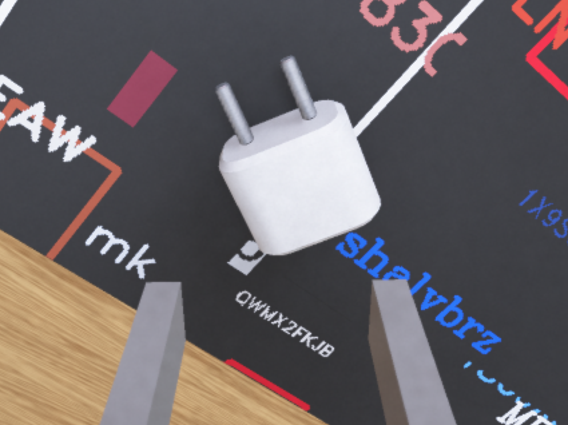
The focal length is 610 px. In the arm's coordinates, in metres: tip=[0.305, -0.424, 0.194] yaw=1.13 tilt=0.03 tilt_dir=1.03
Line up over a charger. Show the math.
Charger: pixel (297, 171)
Spot straight below the gripper: (266, 101)
Error right in the picture: about 0.008 m
Error up in the picture: about -0.010 m
Picture right, in the arm's axes = (cos(yaw), sin(yaw)) = (cos(1.13), sin(1.13)) = (0.427, 0.904)
Picture up, in the arm's axes = (-sin(yaw), cos(yaw)) = (-0.904, 0.427)
Move = error right * picture right + error up * picture up = 0.008 * (0.427, 0.904) + (-0.010) * (-0.904, 0.427) = (0.012, 0.003) m
Goal = tip + move = (0.305, -0.424) + (0.012, 0.003) = (0.317, -0.421) m
Length of the move = sqrt(0.012^2 + 0.003^2) = 0.012 m
Lined up already (within 0.02 m)? 0.012 < 0.02, so yes
